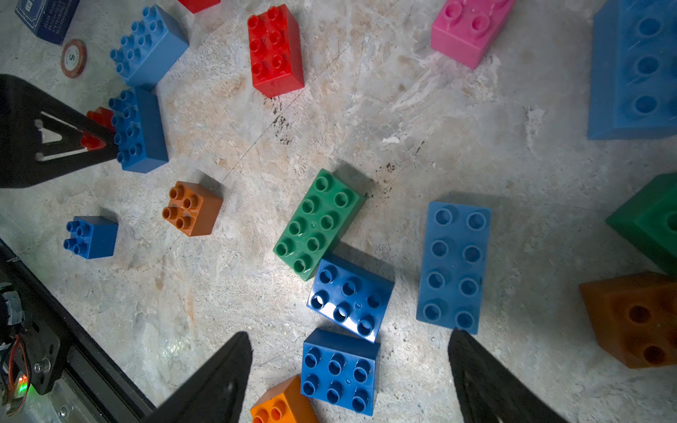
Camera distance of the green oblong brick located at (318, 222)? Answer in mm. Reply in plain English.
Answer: Seen from the camera, the green oblong brick located at (318, 222) lies at a depth of 154 millimeters.
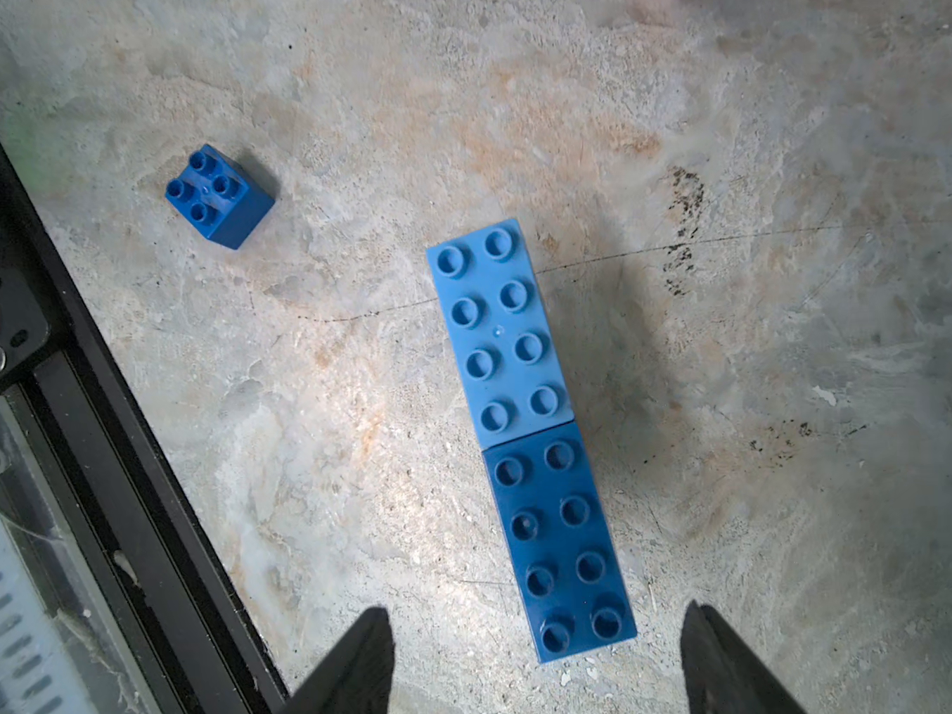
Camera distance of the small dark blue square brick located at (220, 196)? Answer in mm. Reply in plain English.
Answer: Seen from the camera, the small dark blue square brick located at (220, 196) lies at a depth of 220 millimeters.
